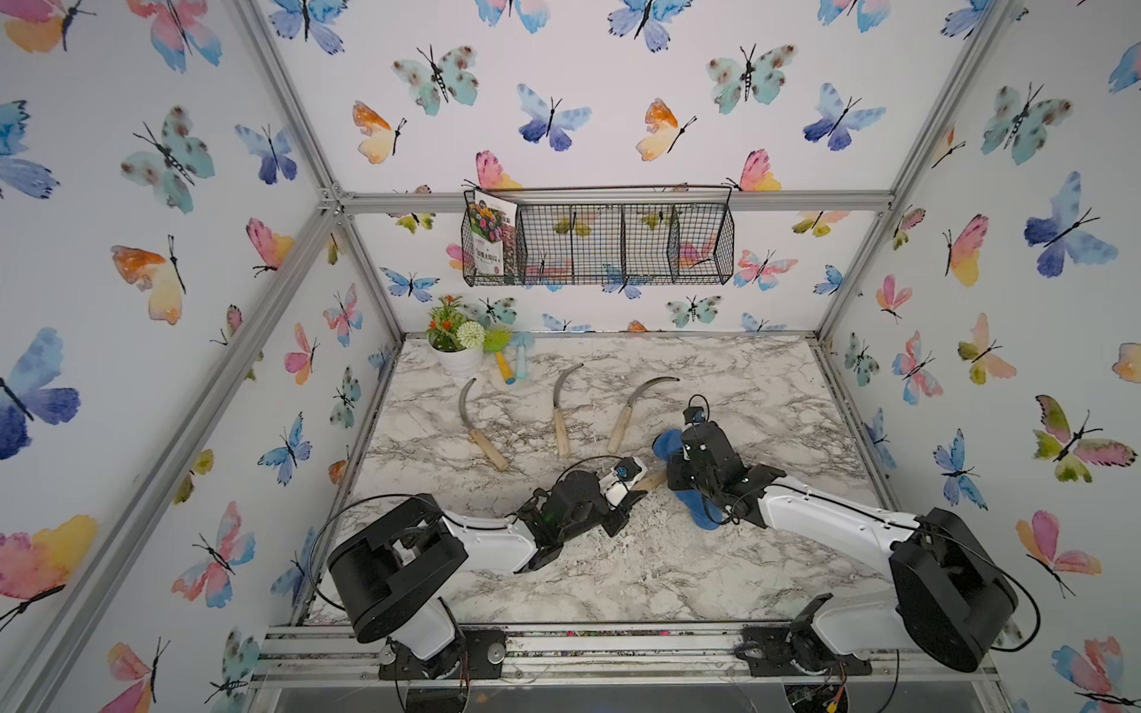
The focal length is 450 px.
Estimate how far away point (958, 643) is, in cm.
42.6
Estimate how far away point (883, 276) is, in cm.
102.1
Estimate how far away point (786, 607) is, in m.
0.806
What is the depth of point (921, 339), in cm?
90.8
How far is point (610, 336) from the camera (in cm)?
124.3
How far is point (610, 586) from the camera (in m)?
0.829
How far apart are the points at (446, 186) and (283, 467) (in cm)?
64.3
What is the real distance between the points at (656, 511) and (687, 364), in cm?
41.2
